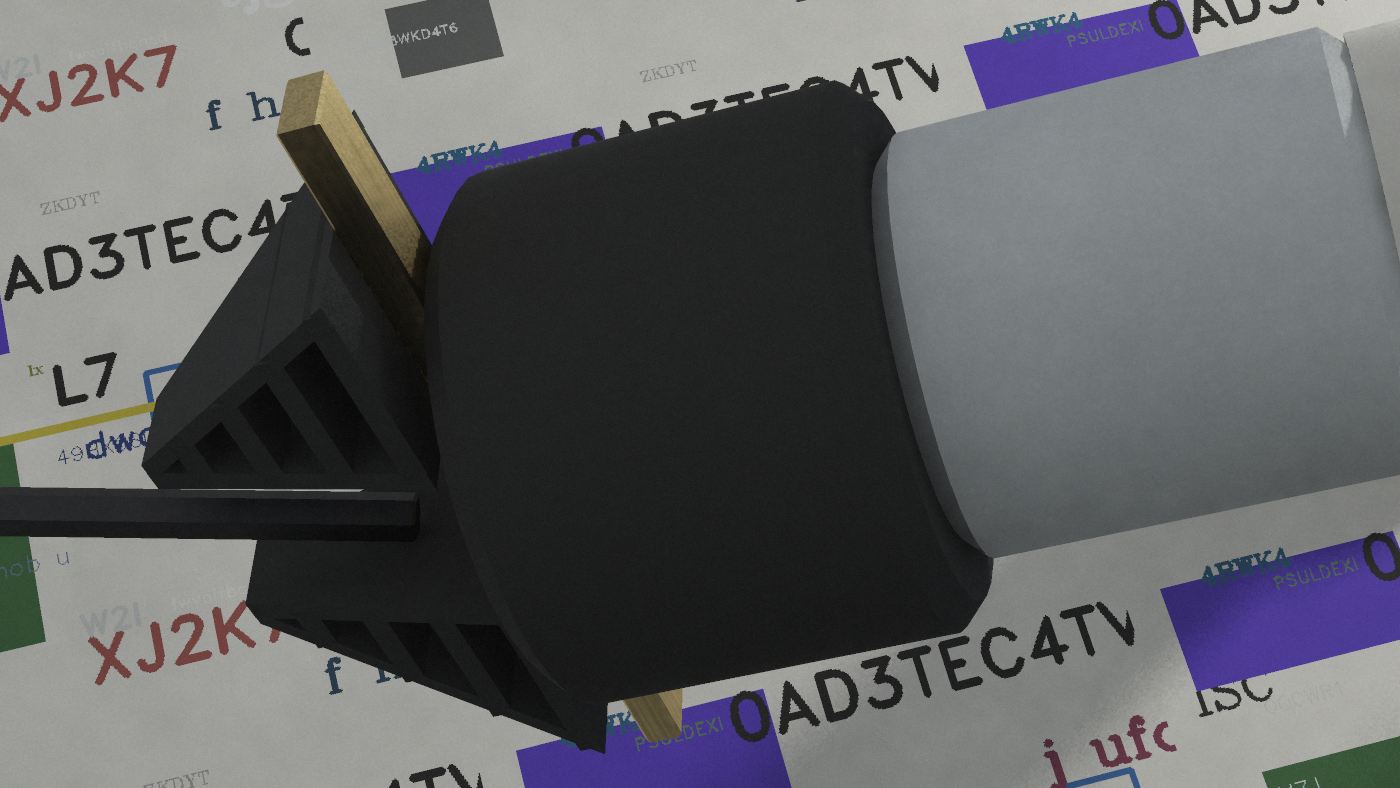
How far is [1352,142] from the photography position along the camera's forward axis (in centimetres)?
30.7

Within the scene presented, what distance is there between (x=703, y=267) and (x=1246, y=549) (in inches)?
19.55

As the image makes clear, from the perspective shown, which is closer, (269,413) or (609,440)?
(609,440)

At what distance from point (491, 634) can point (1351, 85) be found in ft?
0.492

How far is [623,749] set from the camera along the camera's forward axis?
29.61 inches

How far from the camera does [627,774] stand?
749 millimetres

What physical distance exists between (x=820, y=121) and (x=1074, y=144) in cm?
3.3

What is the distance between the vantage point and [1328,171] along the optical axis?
0.306 metres

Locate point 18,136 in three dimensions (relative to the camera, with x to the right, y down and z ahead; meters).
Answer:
(-0.225, -0.085, 0.838)

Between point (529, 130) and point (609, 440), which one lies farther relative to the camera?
point (529, 130)

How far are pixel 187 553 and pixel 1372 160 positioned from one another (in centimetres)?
53.3

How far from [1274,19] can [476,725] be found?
0.362 m

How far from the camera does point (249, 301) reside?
1.134 feet

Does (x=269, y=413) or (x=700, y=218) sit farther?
(x=269, y=413)

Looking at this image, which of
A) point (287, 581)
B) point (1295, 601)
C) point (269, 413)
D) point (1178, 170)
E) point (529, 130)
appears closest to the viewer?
point (1178, 170)

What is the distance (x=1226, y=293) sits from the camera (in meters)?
0.308

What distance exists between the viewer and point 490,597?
332mm

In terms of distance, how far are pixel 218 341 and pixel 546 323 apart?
2.16 inches

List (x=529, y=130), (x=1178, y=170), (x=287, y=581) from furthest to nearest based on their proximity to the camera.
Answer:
(x=529, y=130) > (x=287, y=581) > (x=1178, y=170)

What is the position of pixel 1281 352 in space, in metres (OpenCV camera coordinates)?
(0.071, -0.005, 0.308)

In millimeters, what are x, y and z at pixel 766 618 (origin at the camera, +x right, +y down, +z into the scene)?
(9, 29, 329)

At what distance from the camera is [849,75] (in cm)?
85.1

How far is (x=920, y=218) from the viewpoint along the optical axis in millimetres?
321
